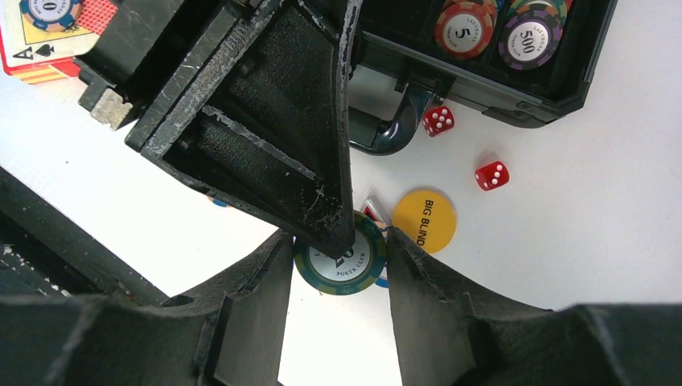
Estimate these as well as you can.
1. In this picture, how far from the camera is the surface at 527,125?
About 9.8 inches from the camera.
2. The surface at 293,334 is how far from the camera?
The depth is 10.0 inches.
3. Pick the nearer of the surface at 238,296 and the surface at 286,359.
Going with the surface at 238,296.
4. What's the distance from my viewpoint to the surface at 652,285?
10.4 inches or so.
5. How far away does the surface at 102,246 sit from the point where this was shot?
It's roughly 10.0 inches from the lens.
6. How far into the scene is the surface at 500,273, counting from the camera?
Estimated at 10.3 inches.
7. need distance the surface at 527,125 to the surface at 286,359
It's about 9.6 inches.
